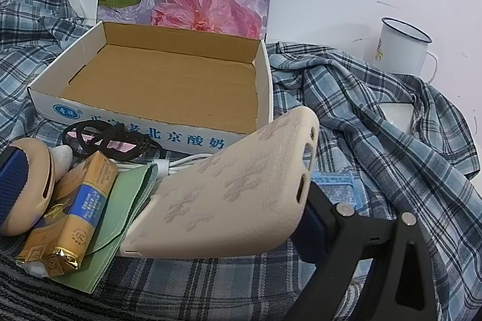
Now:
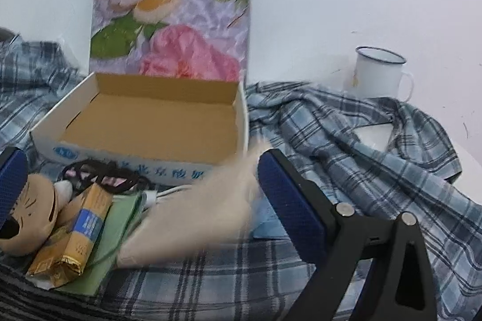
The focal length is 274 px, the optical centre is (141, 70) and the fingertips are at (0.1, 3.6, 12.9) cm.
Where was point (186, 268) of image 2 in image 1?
[198, 257]
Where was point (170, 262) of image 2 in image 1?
[178, 255]
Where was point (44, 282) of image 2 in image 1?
[37, 268]
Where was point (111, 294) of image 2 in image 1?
[114, 283]
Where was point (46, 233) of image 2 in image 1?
[40, 210]
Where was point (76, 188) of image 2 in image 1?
[77, 153]
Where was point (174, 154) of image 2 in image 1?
[190, 118]
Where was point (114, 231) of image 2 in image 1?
[118, 212]
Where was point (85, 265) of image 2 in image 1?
[83, 255]
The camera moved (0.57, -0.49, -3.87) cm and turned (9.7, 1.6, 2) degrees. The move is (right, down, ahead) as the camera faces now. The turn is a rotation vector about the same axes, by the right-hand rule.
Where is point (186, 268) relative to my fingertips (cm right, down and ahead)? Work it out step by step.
Same point in image 1: (198, 257)
Lens distortion: too large to triangulate
Estimated depth ≈ 16.9 cm
Right of the camera ≈ 3.5 cm
Down from the camera ≈ 15.3 cm
Offset = (right, down, depth) - fingertips = (3.5, 15.3, 16.9) - (0.1, 3.6, 12.9) = (3.4, 11.7, 4.0) cm
Between the fingers? no
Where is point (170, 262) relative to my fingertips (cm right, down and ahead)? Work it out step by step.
Same point in image 1: (178, 255)
Lens distortion: too large to triangulate
Estimated depth ≈ 17.5 cm
Right of the camera ≈ 2.3 cm
Down from the camera ≈ 15.1 cm
Offset = (right, down, depth) - fingertips = (2.3, 15.1, 17.5) - (0.1, 3.6, 12.9) = (2.2, 11.5, 4.6) cm
Between the fingers? no
